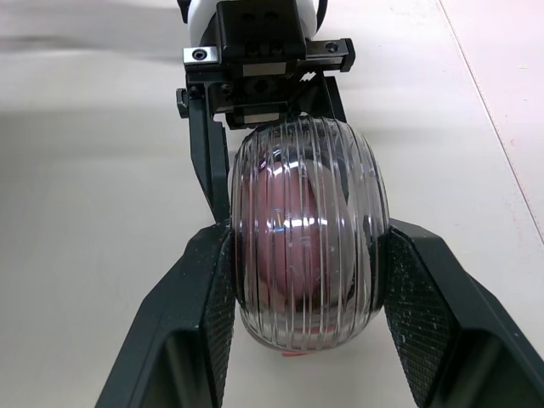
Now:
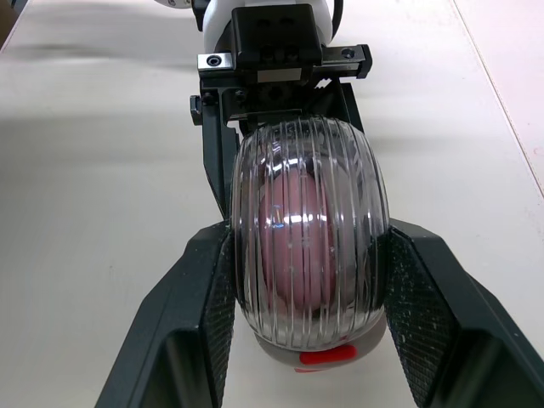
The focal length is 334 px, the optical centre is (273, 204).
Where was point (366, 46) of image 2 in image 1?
[349, 40]
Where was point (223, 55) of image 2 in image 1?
[208, 49]
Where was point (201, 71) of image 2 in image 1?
[186, 65]
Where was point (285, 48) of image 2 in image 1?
[269, 41]
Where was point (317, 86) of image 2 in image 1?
[302, 79]
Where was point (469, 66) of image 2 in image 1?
[450, 58]
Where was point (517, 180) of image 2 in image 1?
[495, 170]
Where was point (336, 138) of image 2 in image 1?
on the gripper
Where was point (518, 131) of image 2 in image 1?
[496, 122]
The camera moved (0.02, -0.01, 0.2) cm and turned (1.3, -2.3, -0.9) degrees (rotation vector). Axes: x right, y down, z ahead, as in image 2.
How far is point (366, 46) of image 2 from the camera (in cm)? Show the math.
Match in image 1: (349, 40)
Lens distortion: small
Without the rotation = (349, 40) rotated by (-1.3, 2.3, 0.9) degrees = (365, 49)
Parallax in y = 49 - 46 = 3 px, too small to triangulate
Depth: about 13.6 cm
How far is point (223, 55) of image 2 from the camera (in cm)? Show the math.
Match in image 1: (208, 49)
Lens distortion: small
Without the rotation = (208, 49) rotated by (-1.3, 2.3, 0.9) degrees = (225, 58)
Parallax in y = 58 - 55 = 3 px, too small to triangulate
Depth: about 13.2 cm
